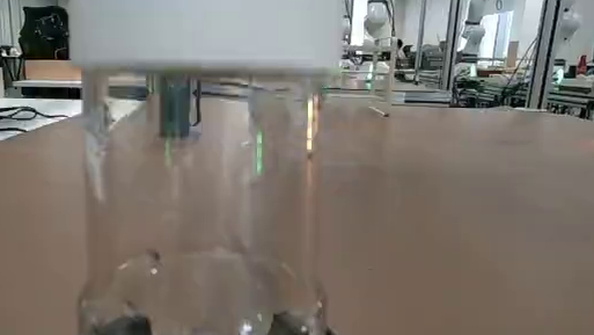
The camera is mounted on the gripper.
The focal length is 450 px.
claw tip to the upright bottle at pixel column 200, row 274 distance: 7.2 centimeters
